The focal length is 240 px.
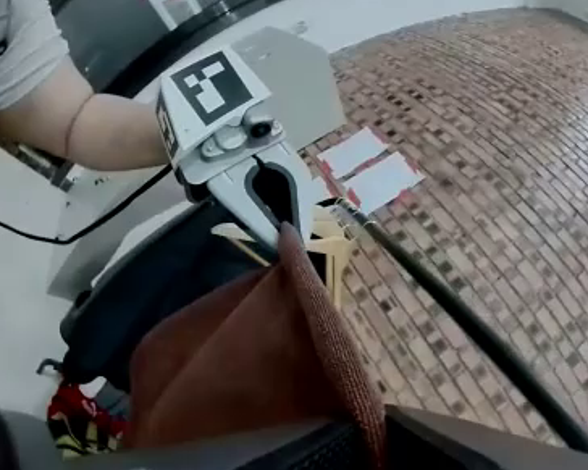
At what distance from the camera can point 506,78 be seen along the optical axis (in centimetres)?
104.9

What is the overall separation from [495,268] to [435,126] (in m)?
0.77

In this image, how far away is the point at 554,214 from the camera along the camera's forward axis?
61.2 cm

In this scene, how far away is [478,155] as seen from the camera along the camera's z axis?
2.877ft

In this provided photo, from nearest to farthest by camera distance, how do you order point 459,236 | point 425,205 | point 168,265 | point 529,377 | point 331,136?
point 529,377, point 168,265, point 459,236, point 425,205, point 331,136

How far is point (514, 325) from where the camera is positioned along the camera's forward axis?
528 mm

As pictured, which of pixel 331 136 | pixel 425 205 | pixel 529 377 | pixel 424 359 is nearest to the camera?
pixel 529 377

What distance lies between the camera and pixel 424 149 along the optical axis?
1009 millimetres

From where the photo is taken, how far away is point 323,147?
1.26m

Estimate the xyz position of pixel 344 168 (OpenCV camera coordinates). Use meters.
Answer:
(0.223, -0.312, 1.136)

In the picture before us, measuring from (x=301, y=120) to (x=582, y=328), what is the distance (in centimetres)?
148.3

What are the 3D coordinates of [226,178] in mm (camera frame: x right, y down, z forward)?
(-61, -51, 234)

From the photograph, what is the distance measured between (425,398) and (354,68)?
1.95 m

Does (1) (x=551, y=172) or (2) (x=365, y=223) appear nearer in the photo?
(2) (x=365, y=223)

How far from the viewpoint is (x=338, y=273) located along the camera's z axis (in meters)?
0.58

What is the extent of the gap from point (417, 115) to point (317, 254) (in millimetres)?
1007

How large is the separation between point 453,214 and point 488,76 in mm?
1105

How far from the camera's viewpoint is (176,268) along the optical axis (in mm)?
513

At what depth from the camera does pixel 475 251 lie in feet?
2.31

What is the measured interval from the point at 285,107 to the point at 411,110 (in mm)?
636

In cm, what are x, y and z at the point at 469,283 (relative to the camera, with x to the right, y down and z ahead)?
(57.9, 14.6, 66.5)

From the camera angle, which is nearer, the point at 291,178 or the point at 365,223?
the point at 291,178

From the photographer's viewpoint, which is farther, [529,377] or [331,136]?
[331,136]
